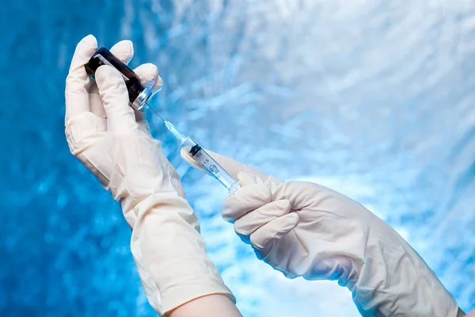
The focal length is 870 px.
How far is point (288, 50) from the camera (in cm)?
92.0
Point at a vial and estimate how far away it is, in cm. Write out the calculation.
Pixel: (127, 74)
Edges: (94, 53), (147, 105)
Apparent size = √((147 − 94)² + (105 − 53)²) = 74 px
True size ≈ 6.1 cm
Distance = focal length × true size ÷ apparent size = 870 × 6.1 ÷ 74 = 71.7 cm
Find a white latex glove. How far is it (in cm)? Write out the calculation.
Pixel: (137, 181)
Edges: (77, 45), (191, 299)
Apparent size = √((191 − 77)² + (299 − 45)²) = 278 px
True size ≈ 21.4 cm
Distance = focal length × true size ÷ apparent size = 870 × 21.4 ÷ 278 = 67.0 cm
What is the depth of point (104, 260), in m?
0.827
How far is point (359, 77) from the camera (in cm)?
92.9
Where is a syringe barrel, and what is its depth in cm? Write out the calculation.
Pixel: (214, 168)
Edges: (190, 138), (237, 189)
Apparent size = √((237 − 190)² + (189 − 138)²) = 69 px
True size ≈ 5.7 cm
Distance = focal length × true size ÷ apparent size = 870 × 5.7 ÷ 69 = 71.9 cm
